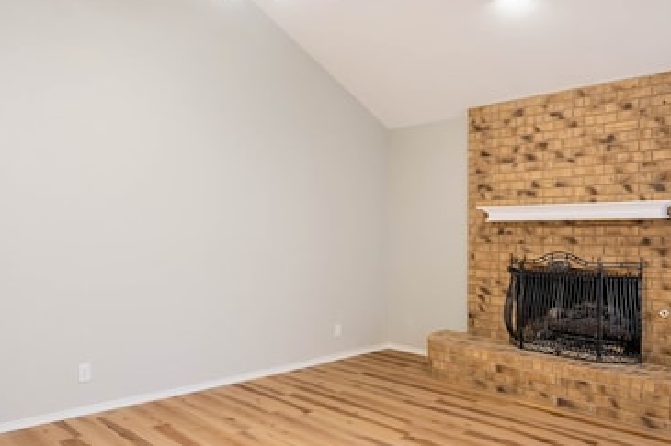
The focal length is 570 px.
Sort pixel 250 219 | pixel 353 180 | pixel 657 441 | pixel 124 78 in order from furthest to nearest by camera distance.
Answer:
1. pixel 353 180
2. pixel 250 219
3. pixel 124 78
4. pixel 657 441

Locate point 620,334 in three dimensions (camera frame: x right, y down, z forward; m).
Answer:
(2.19, 0.87, 4.43)

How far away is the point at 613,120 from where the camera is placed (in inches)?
178

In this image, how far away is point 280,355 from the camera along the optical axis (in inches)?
206

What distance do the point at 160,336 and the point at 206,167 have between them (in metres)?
1.41

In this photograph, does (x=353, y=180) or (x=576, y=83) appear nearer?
(x=576, y=83)

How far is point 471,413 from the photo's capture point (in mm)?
4072

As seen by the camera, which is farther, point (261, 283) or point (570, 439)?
point (261, 283)

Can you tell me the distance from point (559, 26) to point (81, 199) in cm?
364

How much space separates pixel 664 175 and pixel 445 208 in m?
2.02

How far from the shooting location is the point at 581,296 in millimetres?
4647

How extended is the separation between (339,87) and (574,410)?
3.64m

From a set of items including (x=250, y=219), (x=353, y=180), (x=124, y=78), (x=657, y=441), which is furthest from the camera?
(x=353, y=180)

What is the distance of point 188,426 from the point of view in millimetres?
3776

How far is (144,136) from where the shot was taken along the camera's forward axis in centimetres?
435

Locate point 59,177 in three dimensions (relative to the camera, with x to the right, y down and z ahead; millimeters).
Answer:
(-1895, -315, 3915)

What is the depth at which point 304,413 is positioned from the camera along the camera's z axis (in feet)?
13.4

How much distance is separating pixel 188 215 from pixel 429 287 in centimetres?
261

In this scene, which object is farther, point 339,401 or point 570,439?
point 339,401

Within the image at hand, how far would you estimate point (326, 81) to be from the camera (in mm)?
5734

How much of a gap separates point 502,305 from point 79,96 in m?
3.87

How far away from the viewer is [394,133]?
630cm

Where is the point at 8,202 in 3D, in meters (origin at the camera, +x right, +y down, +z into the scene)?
(-2.12, -0.13, 3.69)
